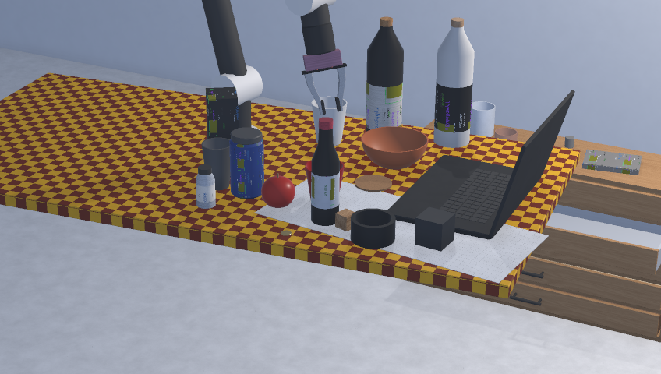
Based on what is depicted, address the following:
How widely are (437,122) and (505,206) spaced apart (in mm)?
515

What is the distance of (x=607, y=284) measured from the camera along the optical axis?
4.085m

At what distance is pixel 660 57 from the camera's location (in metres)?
5.116

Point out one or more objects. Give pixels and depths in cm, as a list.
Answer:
- laptop (482,184): 293.5 cm
- bottle (325,177): 271.7 cm

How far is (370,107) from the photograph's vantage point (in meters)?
3.136

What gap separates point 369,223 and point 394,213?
83 mm

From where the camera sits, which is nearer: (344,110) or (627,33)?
(344,110)

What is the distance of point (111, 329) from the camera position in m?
4.133

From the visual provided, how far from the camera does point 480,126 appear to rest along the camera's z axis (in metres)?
4.242

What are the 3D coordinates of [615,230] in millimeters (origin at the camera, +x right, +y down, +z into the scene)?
(898, 136, 4095)

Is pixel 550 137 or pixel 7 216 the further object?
pixel 7 216

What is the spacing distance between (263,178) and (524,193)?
581 millimetres

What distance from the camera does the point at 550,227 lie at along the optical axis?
12.902 ft

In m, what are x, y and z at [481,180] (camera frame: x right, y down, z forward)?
(0.343, -0.015, 2.954)

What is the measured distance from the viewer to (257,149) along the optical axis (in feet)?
9.317

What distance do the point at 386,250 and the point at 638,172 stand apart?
157.9 centimetres

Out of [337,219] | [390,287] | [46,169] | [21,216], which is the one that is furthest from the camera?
[21,216]

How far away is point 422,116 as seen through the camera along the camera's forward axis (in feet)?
18.695
